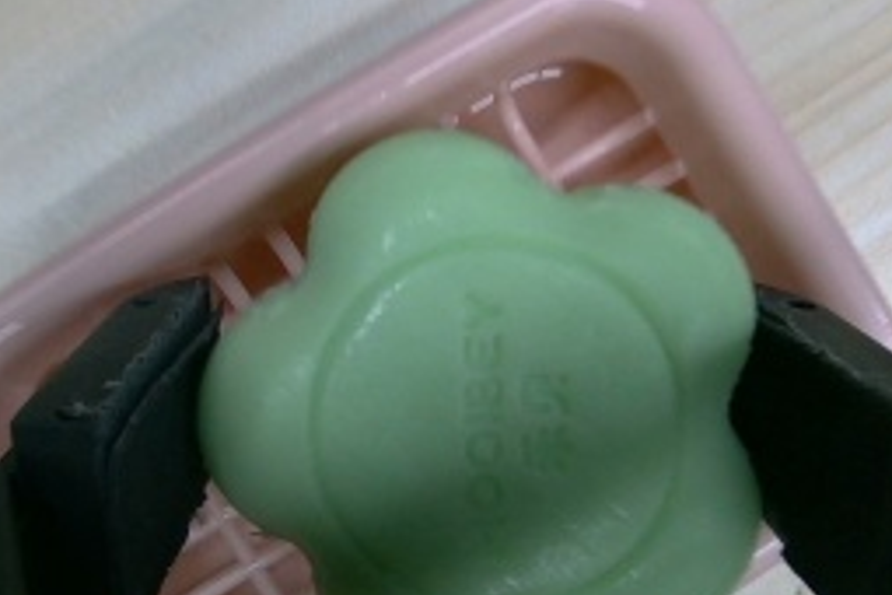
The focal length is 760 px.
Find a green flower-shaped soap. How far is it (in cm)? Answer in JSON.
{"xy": [463, 425], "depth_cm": 7.3}
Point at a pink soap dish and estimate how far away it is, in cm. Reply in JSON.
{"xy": [582, 68], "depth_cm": 11.8}
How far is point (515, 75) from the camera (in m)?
0.111
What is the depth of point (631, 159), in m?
0.120
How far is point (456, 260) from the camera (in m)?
0.071
